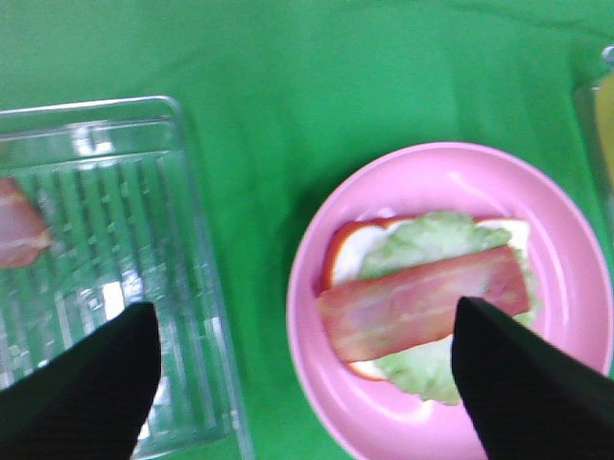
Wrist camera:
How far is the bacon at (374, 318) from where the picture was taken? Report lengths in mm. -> Around 264 mm.
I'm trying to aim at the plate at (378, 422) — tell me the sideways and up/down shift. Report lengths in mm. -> Right by 46 mm; down by 148 mm.
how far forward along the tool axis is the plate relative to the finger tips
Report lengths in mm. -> Around 119 mm.
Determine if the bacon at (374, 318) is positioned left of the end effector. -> No.
